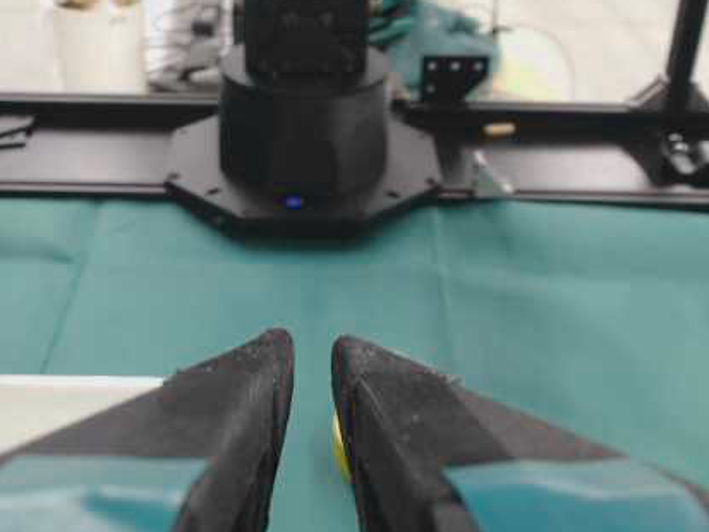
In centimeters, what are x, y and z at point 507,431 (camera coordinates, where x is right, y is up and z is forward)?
(1.5, -1.7, 11.0)

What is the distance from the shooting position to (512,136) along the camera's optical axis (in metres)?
0.983

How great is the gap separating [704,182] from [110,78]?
2317 mm

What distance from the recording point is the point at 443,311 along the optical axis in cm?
70.6

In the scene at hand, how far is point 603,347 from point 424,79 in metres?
0.446

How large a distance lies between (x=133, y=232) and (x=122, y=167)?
4.74 inches

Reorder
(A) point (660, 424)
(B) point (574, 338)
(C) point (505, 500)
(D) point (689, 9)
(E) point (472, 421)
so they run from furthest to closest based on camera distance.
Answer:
(D) point (689, 9), (B) point (574, 338), (A) point (660, 424), (E) point (472, 421), (C) point (505, 500)

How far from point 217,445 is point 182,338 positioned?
0.556 meters

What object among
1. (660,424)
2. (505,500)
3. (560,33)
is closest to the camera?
(505,500)

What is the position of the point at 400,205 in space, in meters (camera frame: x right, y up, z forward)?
(0.034, 0.045, 0.817)

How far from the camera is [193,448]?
0.108 meters

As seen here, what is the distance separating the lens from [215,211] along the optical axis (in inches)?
31.19

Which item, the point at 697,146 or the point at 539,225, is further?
the point at 697,146

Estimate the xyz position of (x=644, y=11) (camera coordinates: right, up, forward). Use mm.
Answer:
(1106, 973, 4303)

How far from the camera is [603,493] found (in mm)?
88

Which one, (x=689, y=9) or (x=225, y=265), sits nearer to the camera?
(x=225, y=265)

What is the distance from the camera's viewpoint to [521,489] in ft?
0.309

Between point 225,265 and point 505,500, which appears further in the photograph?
point 225,265

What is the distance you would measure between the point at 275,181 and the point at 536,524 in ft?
2.405

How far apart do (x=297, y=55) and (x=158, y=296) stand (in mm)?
224

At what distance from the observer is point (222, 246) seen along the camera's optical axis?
30.09 inches

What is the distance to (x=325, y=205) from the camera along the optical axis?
800 mm

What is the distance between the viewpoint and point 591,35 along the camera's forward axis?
4.017m
